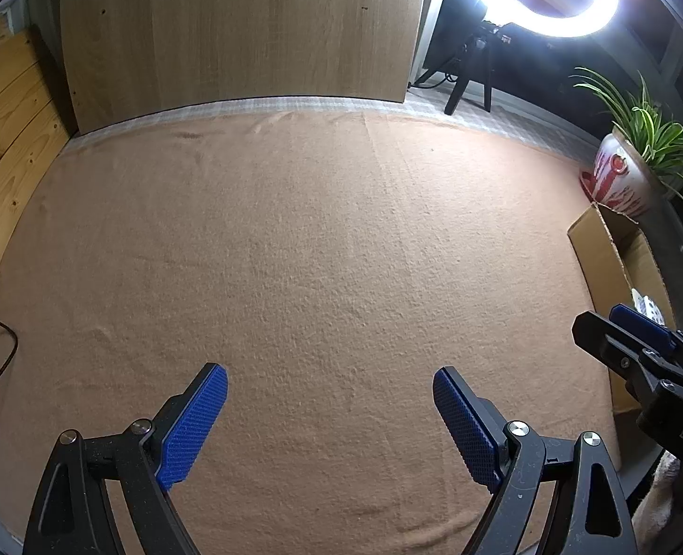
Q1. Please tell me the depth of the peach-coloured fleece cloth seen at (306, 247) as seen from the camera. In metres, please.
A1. 0.24

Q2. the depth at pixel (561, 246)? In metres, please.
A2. 0.30

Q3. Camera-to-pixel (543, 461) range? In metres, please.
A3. 0.05

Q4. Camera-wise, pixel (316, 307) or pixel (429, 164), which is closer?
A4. pixel (316, 307)

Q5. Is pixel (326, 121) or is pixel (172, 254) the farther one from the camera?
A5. pixel (326, 121)

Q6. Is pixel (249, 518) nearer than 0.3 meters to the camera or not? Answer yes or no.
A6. yes

